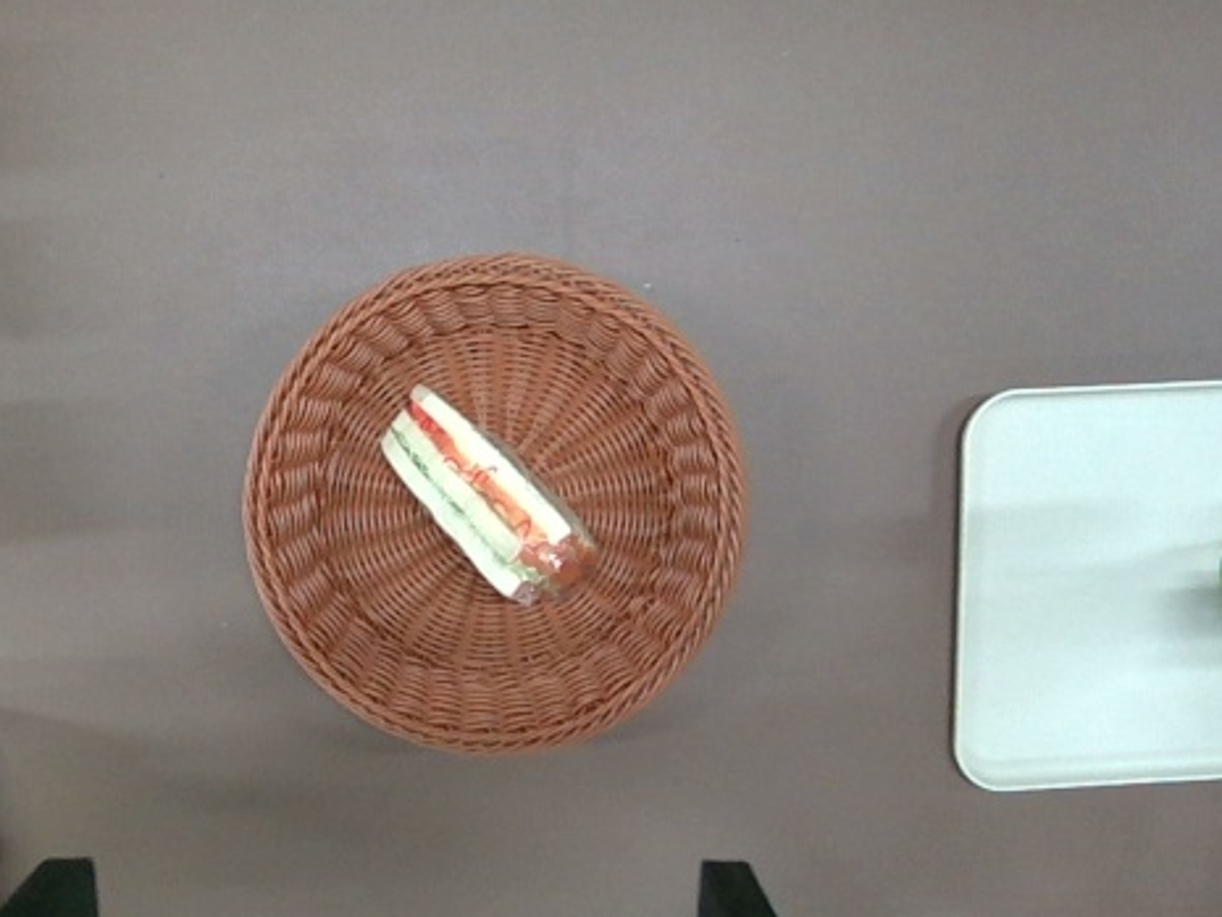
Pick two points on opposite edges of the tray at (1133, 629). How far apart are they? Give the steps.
True span ≈ 25.6 cm
Edges: (1133, 384), (1133, 784)
Span in pixels = 784 − 384 = 400 px
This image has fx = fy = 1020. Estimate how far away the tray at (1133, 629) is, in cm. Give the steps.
Distance = focal length × true span ÷ span in pixels = 1020 × 25.6 ÷ 400 = 65.3 cm
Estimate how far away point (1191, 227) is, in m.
0.603
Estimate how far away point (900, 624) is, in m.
0.640
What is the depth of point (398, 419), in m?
0.583
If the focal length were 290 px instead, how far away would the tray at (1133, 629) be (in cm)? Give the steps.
Distance = focal length × true span ÷ span in pixels = 290 × 25.6 ÷ 400 = 18.6 cm
